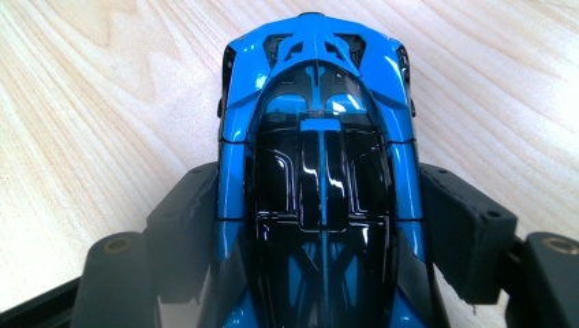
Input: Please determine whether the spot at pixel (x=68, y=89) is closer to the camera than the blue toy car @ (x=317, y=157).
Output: No.
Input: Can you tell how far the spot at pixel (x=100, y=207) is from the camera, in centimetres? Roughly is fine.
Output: It's roughly 12 centimetres from the lens.
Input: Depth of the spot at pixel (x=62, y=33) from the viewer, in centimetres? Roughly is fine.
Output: Maybe 15 centimetres.
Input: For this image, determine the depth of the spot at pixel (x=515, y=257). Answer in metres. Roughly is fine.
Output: Close to 0.06 metres.
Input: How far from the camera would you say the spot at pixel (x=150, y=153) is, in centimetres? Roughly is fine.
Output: Looks like 12 centimetres.
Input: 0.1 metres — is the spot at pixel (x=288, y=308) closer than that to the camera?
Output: Yes.
